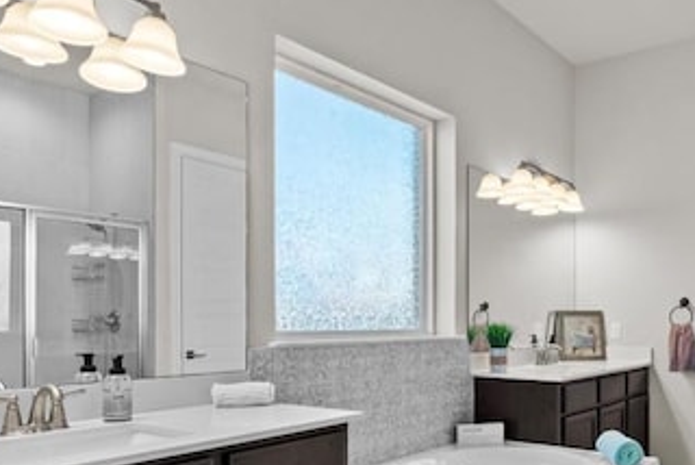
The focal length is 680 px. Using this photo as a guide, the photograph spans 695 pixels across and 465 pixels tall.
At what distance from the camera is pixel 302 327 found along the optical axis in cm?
280

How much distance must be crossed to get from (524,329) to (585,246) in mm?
931

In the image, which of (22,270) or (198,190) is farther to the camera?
(198,190)

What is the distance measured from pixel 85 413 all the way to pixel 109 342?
206 millimetres

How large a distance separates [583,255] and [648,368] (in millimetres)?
884

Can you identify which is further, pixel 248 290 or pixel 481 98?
pixel 481 98

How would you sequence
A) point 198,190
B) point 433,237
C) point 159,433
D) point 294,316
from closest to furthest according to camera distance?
point 159,433
point 198,190
point 294,316
point 433,237

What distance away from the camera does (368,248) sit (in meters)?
3.15

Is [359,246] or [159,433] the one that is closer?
[159,433]

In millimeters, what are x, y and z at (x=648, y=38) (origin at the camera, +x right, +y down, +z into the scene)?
(1903, -1226, 4180)

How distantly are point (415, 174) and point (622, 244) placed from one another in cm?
174

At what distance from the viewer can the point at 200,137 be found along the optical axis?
2355 mm

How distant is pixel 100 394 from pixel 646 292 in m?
3.38

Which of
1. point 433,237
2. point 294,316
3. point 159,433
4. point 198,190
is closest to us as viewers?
point 159,433

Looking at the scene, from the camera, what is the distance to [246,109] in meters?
2.50

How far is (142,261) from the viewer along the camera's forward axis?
2.17 metres

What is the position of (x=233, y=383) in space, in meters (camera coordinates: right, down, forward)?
(-0.37, 0.51, 2.34)

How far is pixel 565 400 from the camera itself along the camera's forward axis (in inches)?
124

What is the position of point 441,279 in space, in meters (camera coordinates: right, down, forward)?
(0.49, 0.24, 3.43)

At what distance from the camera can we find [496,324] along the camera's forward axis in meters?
3.64

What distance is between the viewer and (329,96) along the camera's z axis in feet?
9.94

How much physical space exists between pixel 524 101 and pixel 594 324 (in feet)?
4.79

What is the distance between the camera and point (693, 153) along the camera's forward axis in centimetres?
405
